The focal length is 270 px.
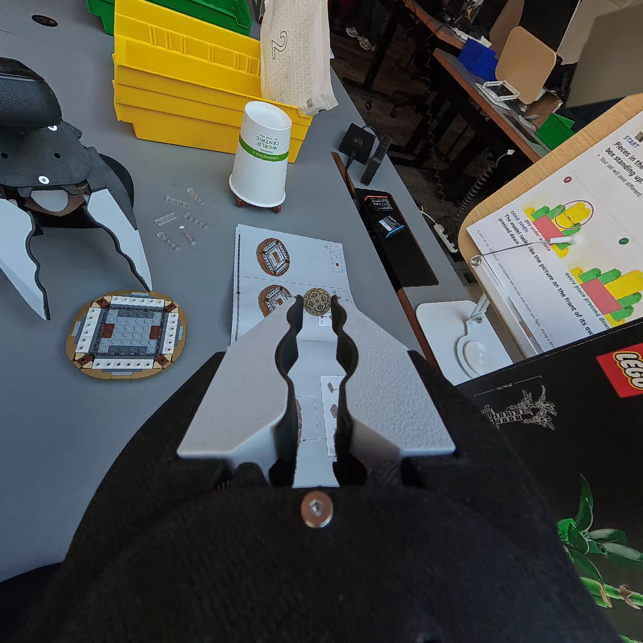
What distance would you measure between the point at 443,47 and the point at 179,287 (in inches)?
99.03

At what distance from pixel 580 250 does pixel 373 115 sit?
2.99 meters

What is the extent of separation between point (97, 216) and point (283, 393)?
0.925 feet

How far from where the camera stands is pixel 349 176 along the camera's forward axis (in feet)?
1.94

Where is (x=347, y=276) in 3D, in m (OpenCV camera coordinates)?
(0.043, -0.074, 0.442)

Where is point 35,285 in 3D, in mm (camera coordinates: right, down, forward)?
(-242, -30, 229)

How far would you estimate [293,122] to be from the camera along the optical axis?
0.46m

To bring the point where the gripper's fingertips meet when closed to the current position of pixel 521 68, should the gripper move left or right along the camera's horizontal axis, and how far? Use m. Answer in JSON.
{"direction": "right", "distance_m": 1.107}

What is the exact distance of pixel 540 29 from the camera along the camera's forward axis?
1336mm

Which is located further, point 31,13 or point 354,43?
point 354,43

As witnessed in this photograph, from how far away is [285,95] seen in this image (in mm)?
461

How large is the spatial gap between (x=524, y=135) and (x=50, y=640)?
2.00 m

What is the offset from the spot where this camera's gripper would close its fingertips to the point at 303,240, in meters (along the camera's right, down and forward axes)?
(-0.028, -0.121, 0.295)

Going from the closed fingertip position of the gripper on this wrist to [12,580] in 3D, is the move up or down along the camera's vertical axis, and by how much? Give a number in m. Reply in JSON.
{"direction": "down", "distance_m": 0.189}

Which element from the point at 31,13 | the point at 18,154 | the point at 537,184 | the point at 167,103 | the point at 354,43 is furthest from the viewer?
the point at 354,43

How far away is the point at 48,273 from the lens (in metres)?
0.29

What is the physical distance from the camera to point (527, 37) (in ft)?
4.59

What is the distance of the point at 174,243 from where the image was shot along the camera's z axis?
360 millimetres

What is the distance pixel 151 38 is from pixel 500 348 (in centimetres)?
81.5

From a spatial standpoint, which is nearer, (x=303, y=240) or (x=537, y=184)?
(x=537, y=184)

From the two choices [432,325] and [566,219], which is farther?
[432,325]

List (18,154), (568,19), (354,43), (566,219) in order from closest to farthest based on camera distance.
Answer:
(18,154), (566,219), (568,19), (354,43)

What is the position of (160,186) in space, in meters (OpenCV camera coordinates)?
(-0.237, -0.199, 0.398)

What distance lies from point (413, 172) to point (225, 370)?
2.74 m

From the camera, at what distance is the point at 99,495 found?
5.6cm

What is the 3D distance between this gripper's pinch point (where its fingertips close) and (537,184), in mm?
331

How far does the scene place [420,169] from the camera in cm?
242.4
